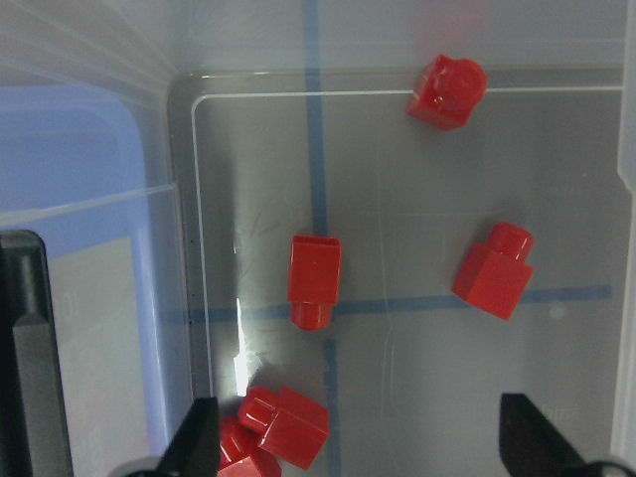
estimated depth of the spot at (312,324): 11.3 in
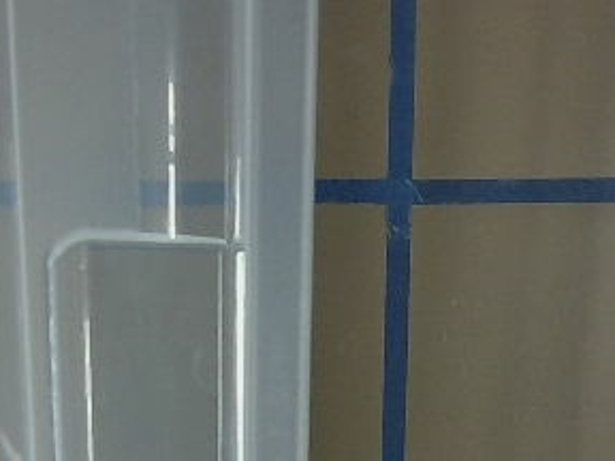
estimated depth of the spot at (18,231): 15.5 in
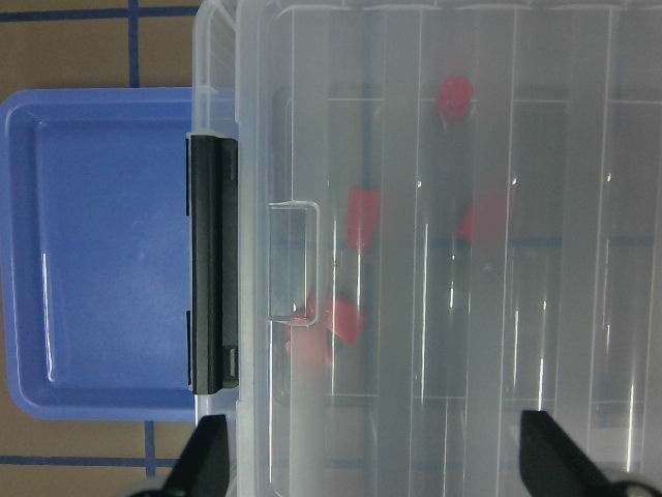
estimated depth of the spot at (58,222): 19.5 in
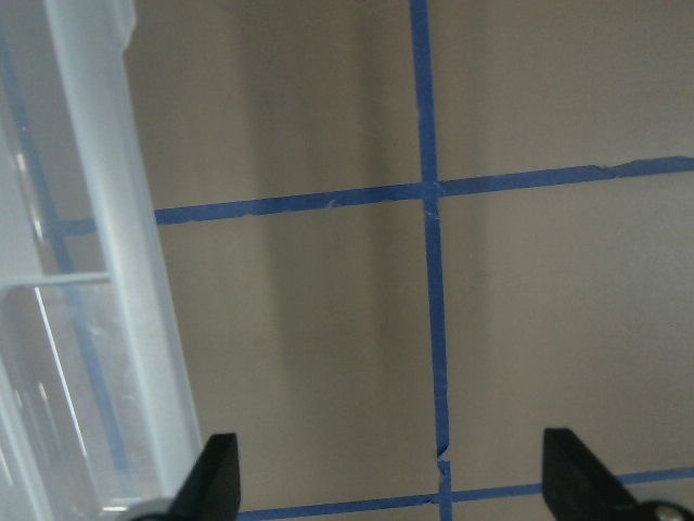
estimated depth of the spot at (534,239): 12.8 in
